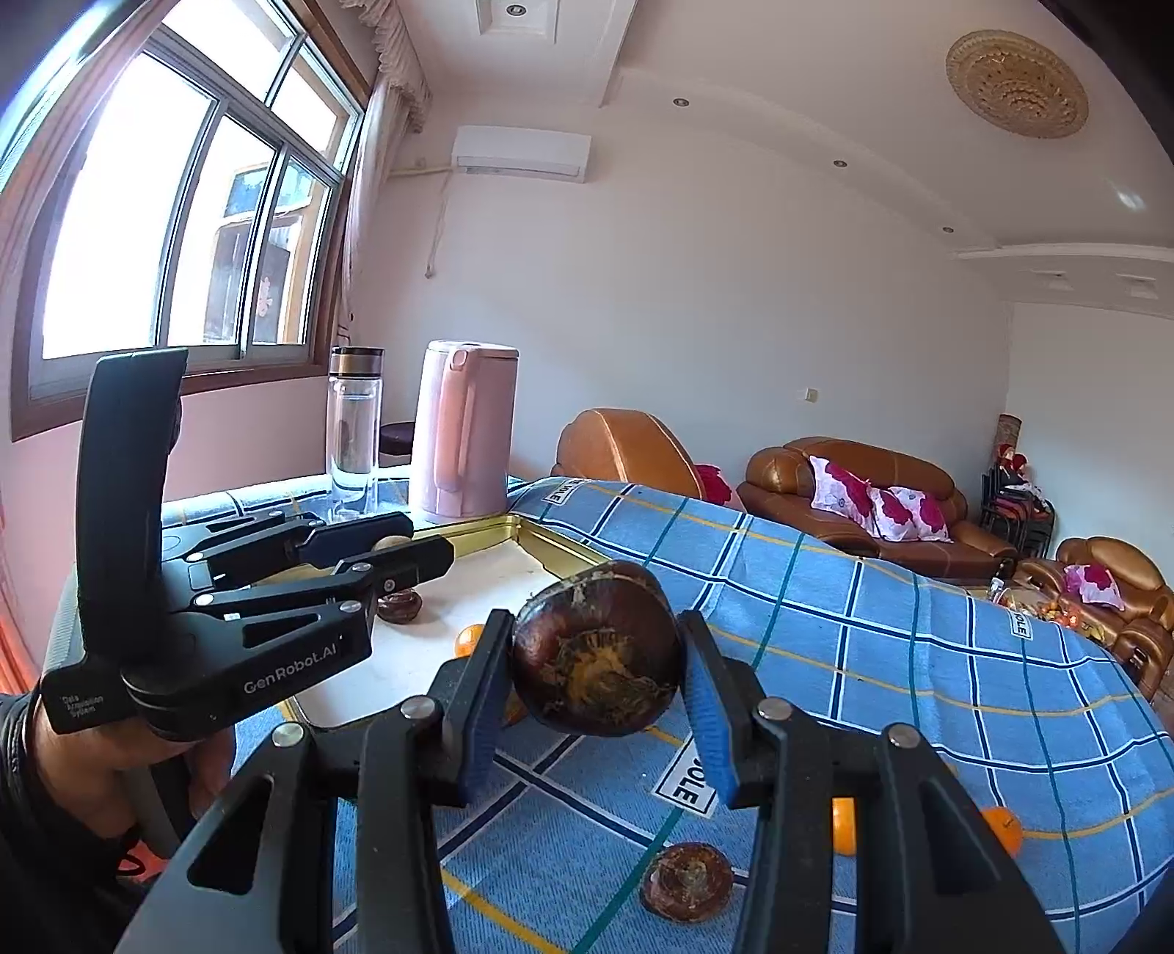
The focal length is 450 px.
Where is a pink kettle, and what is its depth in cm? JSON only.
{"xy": [467, 385], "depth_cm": 46.3}
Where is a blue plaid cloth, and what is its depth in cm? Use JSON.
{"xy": [588, 823], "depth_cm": 18.8}
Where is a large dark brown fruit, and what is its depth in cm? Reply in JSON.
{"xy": [596, 643], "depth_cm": 9.9}
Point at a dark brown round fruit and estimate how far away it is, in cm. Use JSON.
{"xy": [687, 886], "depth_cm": 13.6}
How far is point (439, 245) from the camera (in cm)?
220.6
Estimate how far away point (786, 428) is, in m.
2.78
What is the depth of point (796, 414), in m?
2.76
